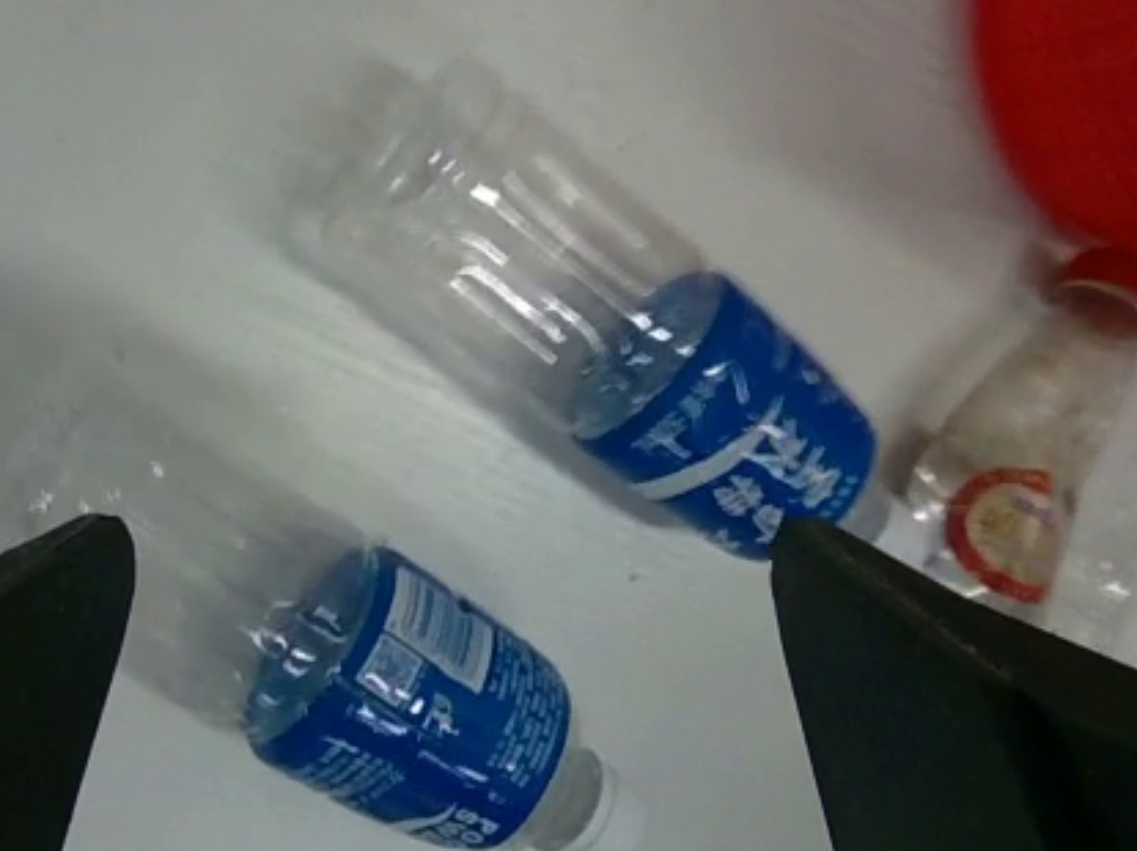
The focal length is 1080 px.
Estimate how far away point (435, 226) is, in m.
0.312
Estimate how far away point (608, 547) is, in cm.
34.1
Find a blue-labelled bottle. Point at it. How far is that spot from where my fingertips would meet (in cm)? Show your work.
Where the fingertips would meet: at (448, 540), depth ≈ 14.9 cm
Blue-labelled bottle: at (487, 242), depth ≈ 31.8 cm
Ahead = object depth - fingertip depth = 31.8 - 14.9 = 16.9 cm
Right of the fingertips ≈ 0.5 cm
Down from the fingertips ≈ -6.9 cm
Straight-line distance = √(ahead² + right² + down²) = √(16.9² + 0.5² + (-6.9)²) = 18.3 cm
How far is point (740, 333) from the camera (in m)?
0.283
